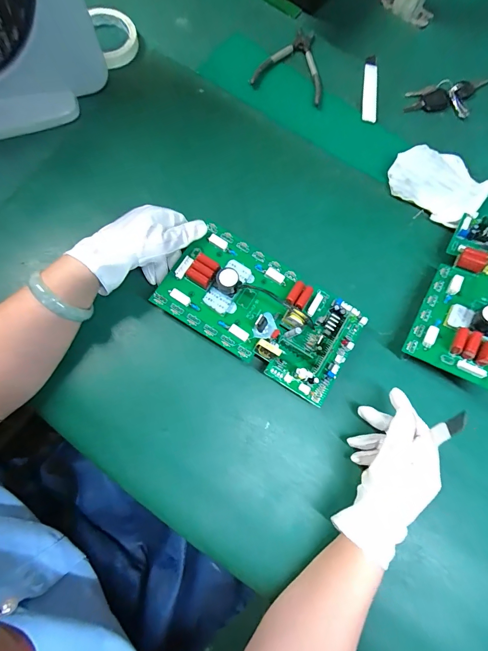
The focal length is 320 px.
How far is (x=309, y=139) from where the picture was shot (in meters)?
0.476

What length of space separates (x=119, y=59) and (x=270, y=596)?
71.0cm

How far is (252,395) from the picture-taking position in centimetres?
37.7

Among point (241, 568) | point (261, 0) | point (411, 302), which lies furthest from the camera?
point (261, 0)

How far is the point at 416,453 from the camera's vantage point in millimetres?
317

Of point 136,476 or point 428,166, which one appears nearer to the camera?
point 136,476

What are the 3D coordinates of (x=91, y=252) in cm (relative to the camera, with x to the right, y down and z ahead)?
(-14.9, -7.2, 31.4)

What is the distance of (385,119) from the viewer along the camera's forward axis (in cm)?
49.7

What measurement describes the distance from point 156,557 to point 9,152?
1.817 ft

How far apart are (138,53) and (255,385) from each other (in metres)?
0.510

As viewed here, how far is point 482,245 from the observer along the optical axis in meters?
0.410

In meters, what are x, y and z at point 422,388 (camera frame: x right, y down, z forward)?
(0.219, 0.077, 0.393)

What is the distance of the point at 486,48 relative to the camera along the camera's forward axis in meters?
0.564

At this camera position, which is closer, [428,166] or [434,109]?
[428,166]

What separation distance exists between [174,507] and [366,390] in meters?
0.256

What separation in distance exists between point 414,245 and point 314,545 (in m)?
0.393

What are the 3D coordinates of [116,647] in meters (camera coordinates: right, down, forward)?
(-0.104, 0.263, 0.261)

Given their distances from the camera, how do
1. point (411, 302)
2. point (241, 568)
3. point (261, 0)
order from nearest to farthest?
point (241, 568) → point (411, 302) → point (261, 0)

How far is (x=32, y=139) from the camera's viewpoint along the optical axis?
0.429 m

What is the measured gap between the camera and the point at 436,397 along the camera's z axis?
0.390 metres

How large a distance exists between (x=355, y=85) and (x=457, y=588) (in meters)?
0.690

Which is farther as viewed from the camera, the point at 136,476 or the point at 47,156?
the point at 47,156

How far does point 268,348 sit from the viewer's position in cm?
34.6
